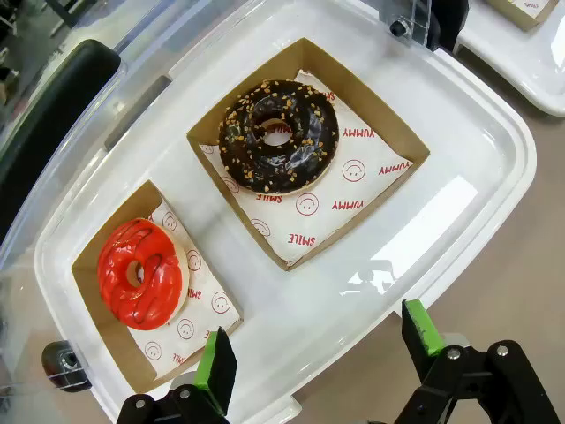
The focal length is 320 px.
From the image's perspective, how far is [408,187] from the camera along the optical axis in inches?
9.14

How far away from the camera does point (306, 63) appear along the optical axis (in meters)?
0.250

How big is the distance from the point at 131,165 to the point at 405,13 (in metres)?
0.281

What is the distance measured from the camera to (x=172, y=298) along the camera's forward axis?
0.785 feet

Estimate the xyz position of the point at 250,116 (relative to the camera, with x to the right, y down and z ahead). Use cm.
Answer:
(-2.4, -7.5, 23.2)

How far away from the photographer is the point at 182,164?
275 mm

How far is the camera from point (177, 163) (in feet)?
0.907

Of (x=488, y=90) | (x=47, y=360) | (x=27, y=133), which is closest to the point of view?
(x=27, y=133)

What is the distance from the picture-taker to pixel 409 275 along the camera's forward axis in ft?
0.726

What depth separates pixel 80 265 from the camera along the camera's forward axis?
26.3 centimetres

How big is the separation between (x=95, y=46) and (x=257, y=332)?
22.7 centimetres

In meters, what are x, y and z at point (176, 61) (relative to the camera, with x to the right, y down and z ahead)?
(-0.108, -0.159, 0.290)

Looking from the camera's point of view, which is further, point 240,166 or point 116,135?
point 116,135

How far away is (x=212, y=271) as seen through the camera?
24.6 cm

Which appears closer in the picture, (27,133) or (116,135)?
(27,133)

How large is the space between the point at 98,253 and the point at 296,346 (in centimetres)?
20.0

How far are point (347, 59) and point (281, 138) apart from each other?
0.099m

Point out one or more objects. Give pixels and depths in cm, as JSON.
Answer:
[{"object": "red donut", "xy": [139, 273], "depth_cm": 24.5}]
